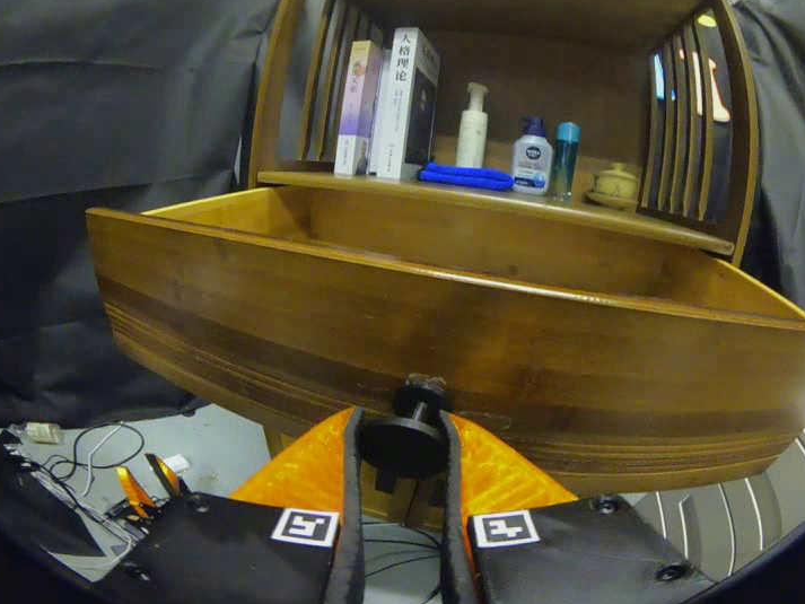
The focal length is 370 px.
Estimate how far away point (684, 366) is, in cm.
12.9
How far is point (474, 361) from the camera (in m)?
0.154
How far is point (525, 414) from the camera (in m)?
0.157
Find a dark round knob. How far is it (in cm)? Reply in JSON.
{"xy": [410, 435], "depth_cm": 12.6}
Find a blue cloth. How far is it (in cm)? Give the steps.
Location: (467, 177)
Edges: (421, 171), (513, 182)
Size in pixels = sqrt((513 - 421)^2 + (182 - 171)^2) = 93 px
Real size ≈ 13.5 cm
Depth = focal length * real size / size in pixels = 370 * 13.5 / 93 = 53.7 cm
